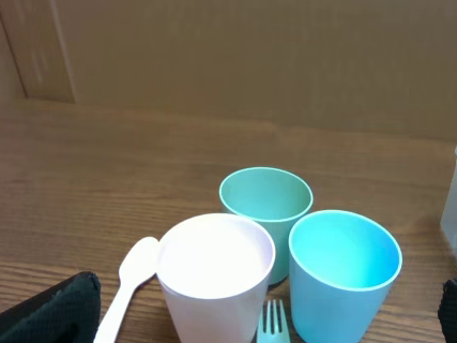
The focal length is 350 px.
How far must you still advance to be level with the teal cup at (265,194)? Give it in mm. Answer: 208
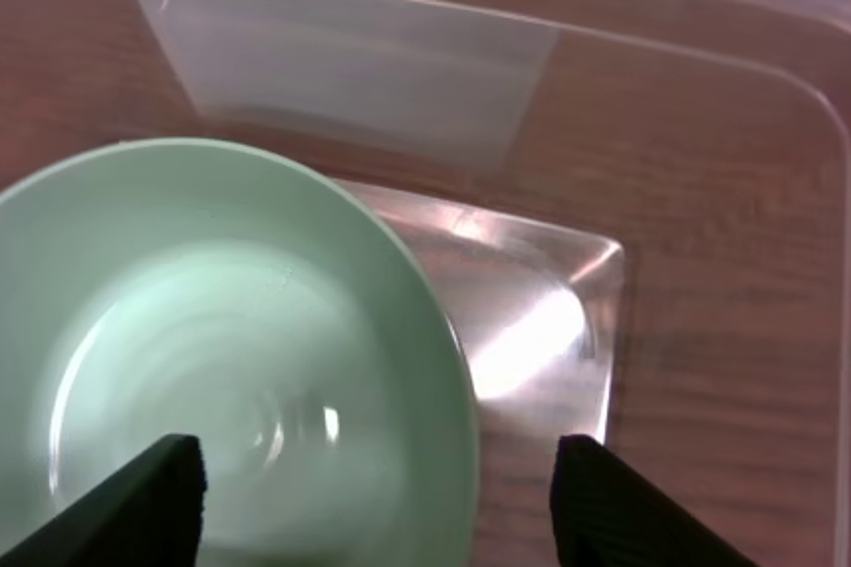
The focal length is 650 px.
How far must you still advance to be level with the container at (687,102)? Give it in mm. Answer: 120
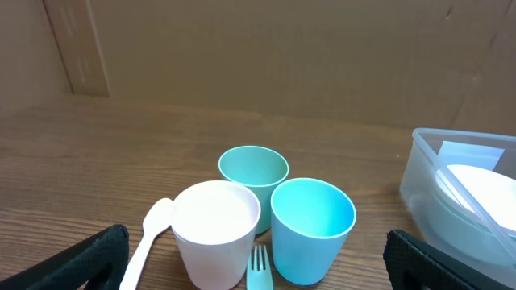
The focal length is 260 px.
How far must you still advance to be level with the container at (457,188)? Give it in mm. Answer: 137
